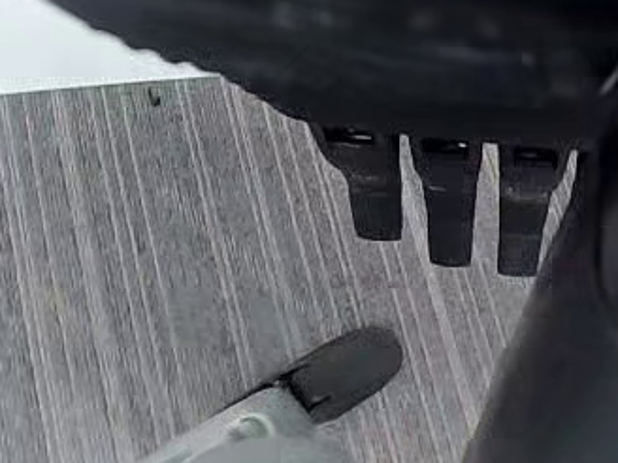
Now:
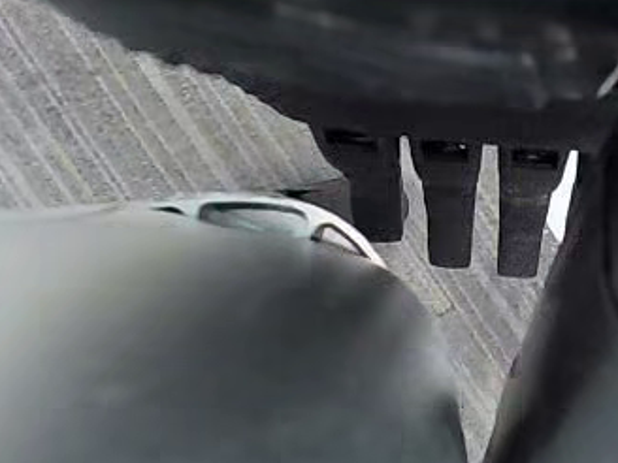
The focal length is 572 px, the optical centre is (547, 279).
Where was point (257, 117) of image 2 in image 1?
[493, 346]
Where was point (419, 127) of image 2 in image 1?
on the gripper
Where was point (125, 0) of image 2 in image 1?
on the gripper
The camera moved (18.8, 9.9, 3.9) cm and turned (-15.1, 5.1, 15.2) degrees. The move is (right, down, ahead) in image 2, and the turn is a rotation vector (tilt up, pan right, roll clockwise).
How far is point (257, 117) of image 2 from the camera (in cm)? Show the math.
Same point in image 1: (493, 346)
Lens distortion: small
With the camera's turn undone = (493, 346) rotated by (15.1, -5.1, -15.2) degrees = (441, 215)
Parallax in x = 441 - 257 = 184 px
Pixels from centre = 441 - 547 = -106 px
Depth = (focal length * move right - pixels from centre * move ahead) / parallax = (572 * 18.8 - (-106) * 3.9) / 184 = (10753.6 - (-413.4)) / 184 = 11167 / 184 = 60.7 cm
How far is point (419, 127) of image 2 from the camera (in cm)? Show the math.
Same point in image 1: it moves with the camera, so can't triangulate
Depth ≈ 8.9 cm
